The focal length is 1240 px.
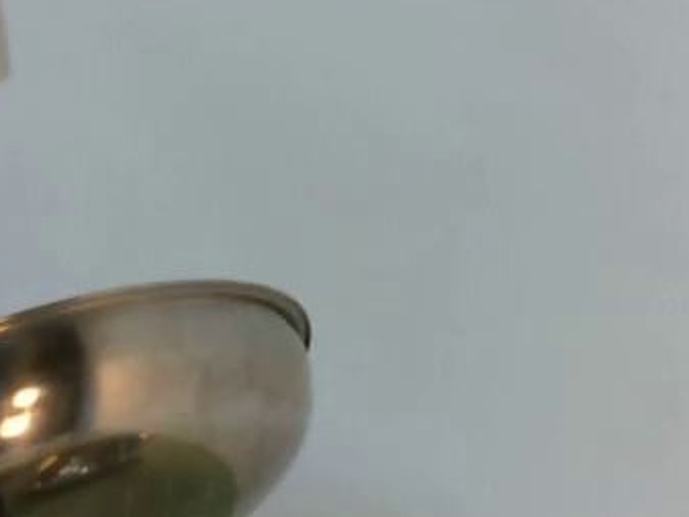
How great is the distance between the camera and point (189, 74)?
0.60 m

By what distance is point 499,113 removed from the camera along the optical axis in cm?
49.7

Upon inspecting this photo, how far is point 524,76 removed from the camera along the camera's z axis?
1.590 ft

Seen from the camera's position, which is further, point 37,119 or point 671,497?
point 37,119

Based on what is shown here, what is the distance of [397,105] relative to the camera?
1.733 ft

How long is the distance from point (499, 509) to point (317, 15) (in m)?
0.23

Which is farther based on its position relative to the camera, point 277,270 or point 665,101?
point 277,270

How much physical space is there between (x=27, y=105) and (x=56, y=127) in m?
0.03

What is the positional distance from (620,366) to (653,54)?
0.410ft

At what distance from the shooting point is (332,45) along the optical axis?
542 mm

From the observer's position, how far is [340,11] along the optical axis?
0.53 m

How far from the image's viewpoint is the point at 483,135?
505 mm

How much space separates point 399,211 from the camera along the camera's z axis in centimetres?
54.5

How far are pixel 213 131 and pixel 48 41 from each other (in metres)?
0.12

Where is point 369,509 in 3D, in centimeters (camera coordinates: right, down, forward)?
(1.2, 12.5, 61.1)

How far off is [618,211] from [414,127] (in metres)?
0.10

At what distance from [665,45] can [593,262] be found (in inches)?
3.53

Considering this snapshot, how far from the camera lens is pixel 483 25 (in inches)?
19.31

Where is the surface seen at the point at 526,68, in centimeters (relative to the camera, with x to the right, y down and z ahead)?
(7.0, -7.3, 48.3)

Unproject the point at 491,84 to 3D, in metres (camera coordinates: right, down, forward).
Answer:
(0.058, -0.069, 0.495)
